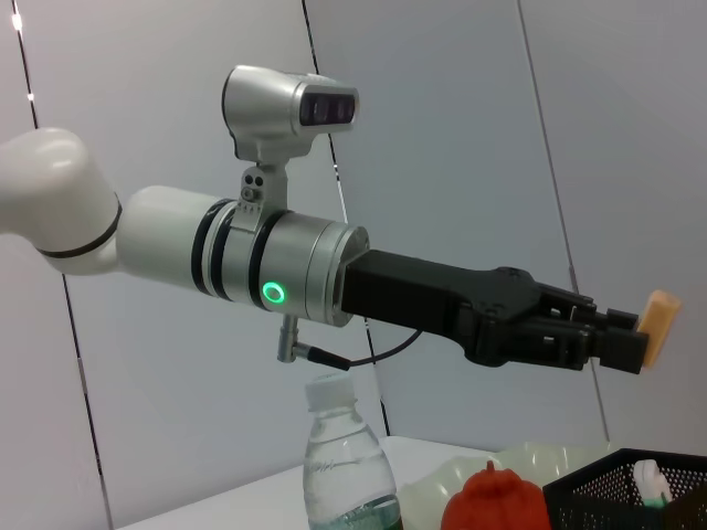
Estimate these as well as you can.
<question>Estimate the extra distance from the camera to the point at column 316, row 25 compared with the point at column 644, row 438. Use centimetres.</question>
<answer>Approximately 38 centimetres.</answer>
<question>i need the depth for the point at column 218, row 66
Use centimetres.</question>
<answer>Approximately 96 centimetres.</answer>
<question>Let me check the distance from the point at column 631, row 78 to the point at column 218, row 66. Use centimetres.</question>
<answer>Approximately 59 centimetres.</answer>
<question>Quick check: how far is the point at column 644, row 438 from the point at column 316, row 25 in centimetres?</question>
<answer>Approximately 73 centimetres.</answer>
